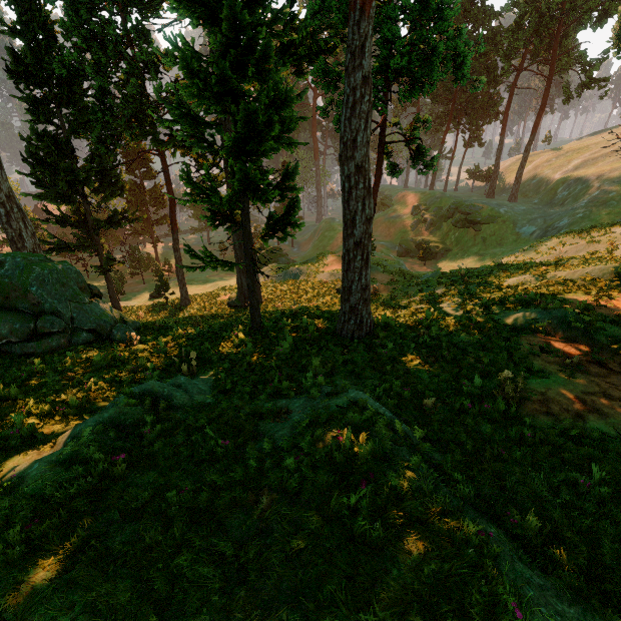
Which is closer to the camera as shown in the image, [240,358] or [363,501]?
[363,501]

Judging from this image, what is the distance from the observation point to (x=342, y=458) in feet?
13.4

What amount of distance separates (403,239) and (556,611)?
50.0 meters

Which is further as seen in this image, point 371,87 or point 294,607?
point 371,87

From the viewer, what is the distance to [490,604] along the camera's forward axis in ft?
8.77

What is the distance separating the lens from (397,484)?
3.70 meters

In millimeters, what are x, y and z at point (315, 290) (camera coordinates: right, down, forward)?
(380, -1638, 26720)

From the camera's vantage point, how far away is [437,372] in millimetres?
8430

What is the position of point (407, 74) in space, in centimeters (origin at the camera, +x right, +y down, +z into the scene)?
(497, -1212, 1635)

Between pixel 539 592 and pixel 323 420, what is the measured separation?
3.00m

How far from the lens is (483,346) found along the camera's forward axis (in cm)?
943

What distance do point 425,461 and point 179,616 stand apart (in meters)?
3.30

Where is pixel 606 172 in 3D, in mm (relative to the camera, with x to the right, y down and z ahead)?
(37203, -17321, 40109)

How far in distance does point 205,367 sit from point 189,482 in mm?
5637

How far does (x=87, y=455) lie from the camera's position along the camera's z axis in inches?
189

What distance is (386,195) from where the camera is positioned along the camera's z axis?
2493 inches

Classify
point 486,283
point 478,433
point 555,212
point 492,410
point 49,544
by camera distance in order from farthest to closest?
1. point 555,212
2. point 486,283
3. point 492,410
4. point 478,433
5. point 49,544

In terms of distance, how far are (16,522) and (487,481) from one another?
6006 mm

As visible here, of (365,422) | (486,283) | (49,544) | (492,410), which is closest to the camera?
(49,544)

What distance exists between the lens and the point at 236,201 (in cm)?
1174

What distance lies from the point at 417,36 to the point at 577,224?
103 ft

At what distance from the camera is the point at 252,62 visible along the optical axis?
8.72 metres

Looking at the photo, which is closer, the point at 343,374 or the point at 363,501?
the point at 363,501
